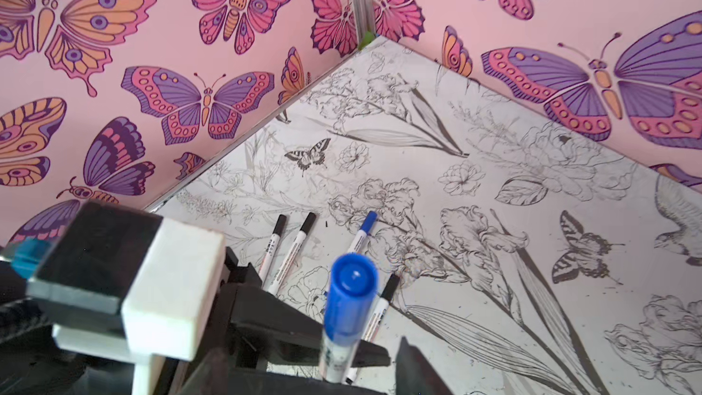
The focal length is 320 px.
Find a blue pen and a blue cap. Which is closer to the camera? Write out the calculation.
Blue pen: at (332, 355), depth ≈ 12.1 cm
Blue cap: at (344, 301), depth ≈ 8.6 cm
Depths: 8.6 < 12.1
Closer: blue cap
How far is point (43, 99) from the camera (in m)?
0.499
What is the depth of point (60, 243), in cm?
9.1
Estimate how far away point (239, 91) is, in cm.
68.4
